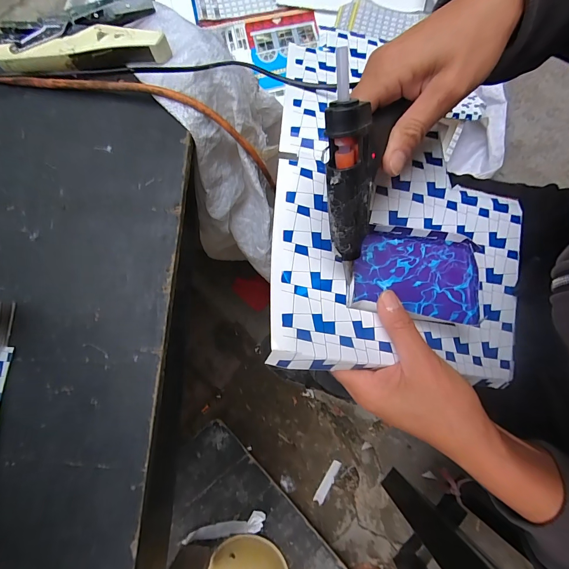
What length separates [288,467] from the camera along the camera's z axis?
759mm

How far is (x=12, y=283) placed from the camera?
1.015 ft

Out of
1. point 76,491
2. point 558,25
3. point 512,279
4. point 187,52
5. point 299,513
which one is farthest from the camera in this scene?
point 299,513

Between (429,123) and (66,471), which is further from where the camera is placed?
(66,471)

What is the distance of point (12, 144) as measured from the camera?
0.331m

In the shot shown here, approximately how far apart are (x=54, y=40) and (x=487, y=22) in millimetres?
379

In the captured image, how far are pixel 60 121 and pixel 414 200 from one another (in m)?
0.361

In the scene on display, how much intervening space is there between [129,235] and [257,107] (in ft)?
0.778

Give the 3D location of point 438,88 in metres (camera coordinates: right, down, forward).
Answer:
(0.098, -0.125, 0.208)

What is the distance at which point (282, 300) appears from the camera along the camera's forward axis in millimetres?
230

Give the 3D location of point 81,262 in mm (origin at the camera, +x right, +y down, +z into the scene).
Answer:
(-192, -21, 310)

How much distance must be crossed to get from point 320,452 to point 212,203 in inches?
24.84

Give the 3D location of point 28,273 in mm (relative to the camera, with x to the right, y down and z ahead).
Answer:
(-243, -11, 311)

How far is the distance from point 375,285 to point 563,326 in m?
0.126

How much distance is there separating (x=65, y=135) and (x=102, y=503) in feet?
1.138

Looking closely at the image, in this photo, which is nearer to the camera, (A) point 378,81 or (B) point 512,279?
(A) point 378,81

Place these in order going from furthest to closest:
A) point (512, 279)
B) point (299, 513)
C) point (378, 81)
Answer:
point (299, 513) → point (512, 279) → point (378, 81)

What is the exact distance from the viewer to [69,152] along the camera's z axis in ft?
1.083

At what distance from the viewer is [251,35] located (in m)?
0.883

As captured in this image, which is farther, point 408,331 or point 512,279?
point 512,279

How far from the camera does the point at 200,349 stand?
782 millimetres

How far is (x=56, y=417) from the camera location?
0.289 metres

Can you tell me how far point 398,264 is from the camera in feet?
0.942
